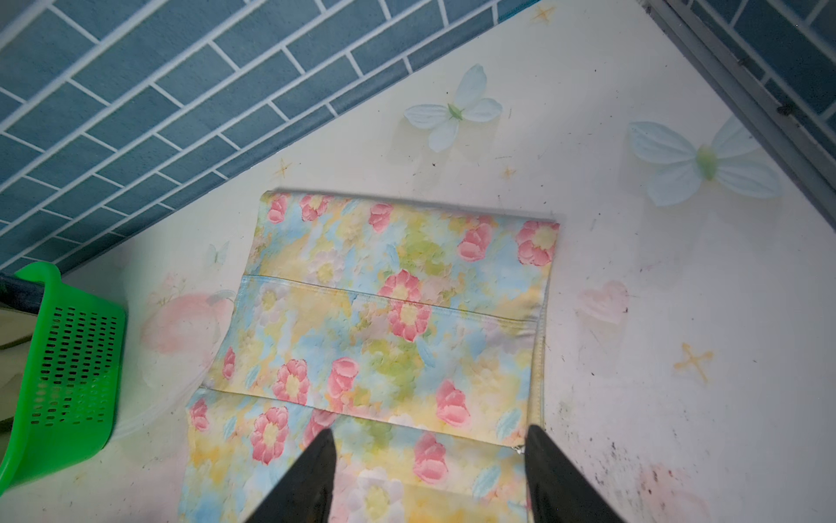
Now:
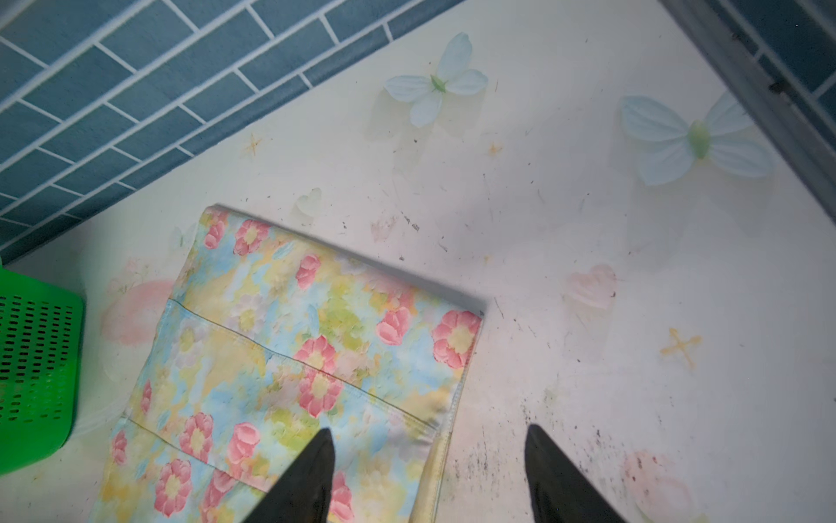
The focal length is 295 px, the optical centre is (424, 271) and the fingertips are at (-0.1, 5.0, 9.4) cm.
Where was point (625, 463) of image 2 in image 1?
[641, 476]
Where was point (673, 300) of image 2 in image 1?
[685, 316]
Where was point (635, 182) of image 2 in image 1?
[645, 202]
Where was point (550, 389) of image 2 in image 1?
[565, 402]
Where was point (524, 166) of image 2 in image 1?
[537, 188]
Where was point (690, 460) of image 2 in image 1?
[706, 474]
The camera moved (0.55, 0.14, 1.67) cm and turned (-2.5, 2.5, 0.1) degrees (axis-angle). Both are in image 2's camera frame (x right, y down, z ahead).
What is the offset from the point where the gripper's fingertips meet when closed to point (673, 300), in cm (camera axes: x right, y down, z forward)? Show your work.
Same point in image 1: (685, 316)
Lens distortion: small
With the camera's turn undone = (685, 316) rotated by (2.5, -2.5, -0.1) degrees = (662, 301)
Disparity in x = 662 - 673 = -11 px
Pixels from centre = 662 - 424 = 238 px
Depth = (focal length * move right - pixels from centre * move ahead) / disparity = (295 * 0.55 - 238 * 1.67) / (-11) = (162.25 - 397.46) / (-11) = -235.21 / (-11) = 21.4 cm
Right of the camera ≈ 18.1 cm
Down from the camera ≈ 1.9 cm
Offset = (right, down, depth) - fingertips = (18.1, 1.9, 21.4) - (-0.1, 5.0, 9.4) = (18.2, -3.1, 12.0) cm
If I closed now, would that point be between the fingertips? no
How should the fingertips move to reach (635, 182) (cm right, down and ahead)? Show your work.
Same point in image 1: (645, 202)
Lens distortion: small
With the camera's turn undone = (645, 202) rotated by (2.5, -2.5, -0.1) degrees = (628, 190)
Disparity in y = 190 - 182 = 8 px, too small to triangulate
Estimated depth ≈ 24.4 cm
Right of the camera ≈ 17.4 cm
Down from the camera ≈ -7.0 cm
Offset = (right, down, depth) - fingertips = (17.4, -7.0, 24.4) - (-0.1, 5.0, 9.4) = (17.5, -12.0, 15.0) cm
If I closed now, would that point be between the fingertips? no
